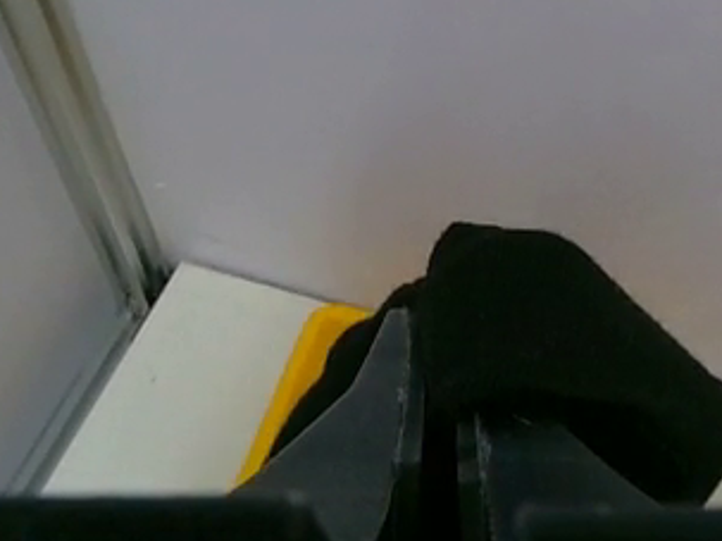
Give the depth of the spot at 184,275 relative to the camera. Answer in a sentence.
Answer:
From where the picture was taken, the spot at 184,275 is about 705 mm away.
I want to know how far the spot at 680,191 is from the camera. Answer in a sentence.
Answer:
The camera's distance to the spot at 680,191 comes out to 456 mm.
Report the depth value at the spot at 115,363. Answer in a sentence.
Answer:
Measured from the camera, the spot at 115,363 is 697 mm away.
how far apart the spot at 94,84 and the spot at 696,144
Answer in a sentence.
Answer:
The Euclidean distance from the spot at 94,84 to the spot at 696,144 measures 349 mm.
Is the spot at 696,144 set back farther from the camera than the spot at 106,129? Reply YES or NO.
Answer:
NO.
